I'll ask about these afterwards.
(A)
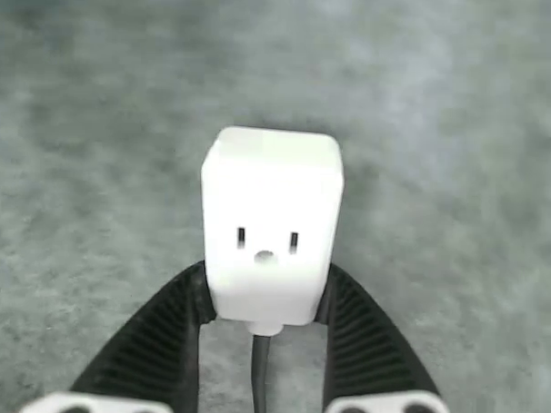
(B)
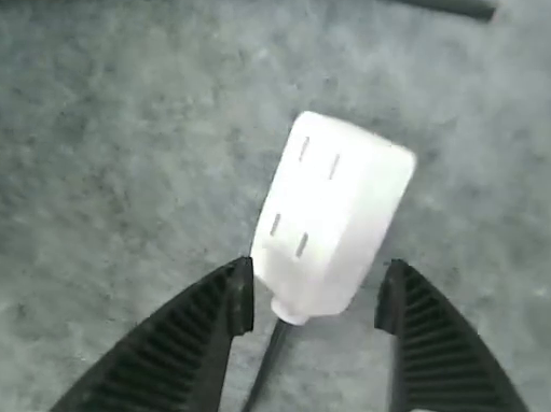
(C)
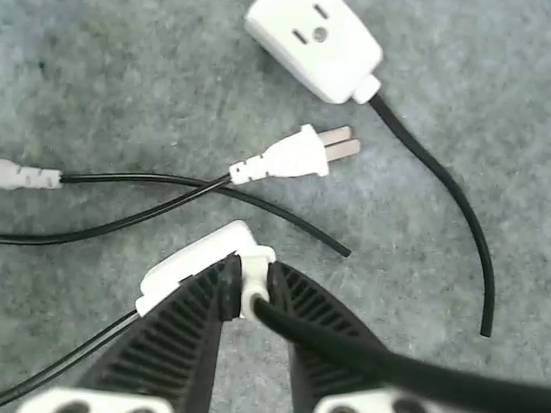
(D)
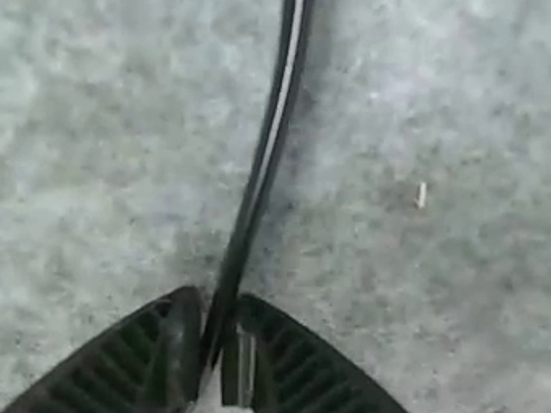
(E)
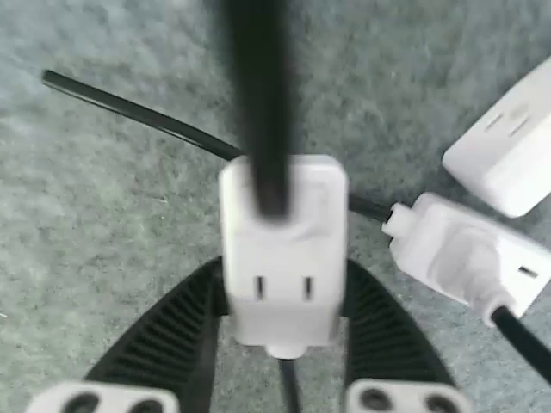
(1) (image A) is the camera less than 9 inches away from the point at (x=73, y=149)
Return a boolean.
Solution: true
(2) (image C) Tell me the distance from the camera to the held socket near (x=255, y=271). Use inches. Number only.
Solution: 5.0
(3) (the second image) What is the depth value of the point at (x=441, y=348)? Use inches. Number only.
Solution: 3.7
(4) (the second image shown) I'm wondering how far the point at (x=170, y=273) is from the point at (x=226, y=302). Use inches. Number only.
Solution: 1.8
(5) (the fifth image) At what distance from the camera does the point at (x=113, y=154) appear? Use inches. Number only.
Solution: 5.5
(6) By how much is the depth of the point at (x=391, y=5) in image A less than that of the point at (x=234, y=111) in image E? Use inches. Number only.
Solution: 1.6
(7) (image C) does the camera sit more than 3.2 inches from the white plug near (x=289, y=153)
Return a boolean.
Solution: true
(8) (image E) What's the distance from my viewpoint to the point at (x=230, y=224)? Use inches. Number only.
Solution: 4.0
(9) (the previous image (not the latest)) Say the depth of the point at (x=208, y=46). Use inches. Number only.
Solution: 3.9
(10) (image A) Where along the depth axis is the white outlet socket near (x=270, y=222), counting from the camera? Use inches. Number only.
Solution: 3.8
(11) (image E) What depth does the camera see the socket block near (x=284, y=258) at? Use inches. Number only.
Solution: 4.0
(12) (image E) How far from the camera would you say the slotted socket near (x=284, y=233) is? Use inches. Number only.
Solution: 3.9
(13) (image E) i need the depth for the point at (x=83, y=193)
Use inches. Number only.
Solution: 5.7
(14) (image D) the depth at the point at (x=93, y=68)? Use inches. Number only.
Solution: 4.0
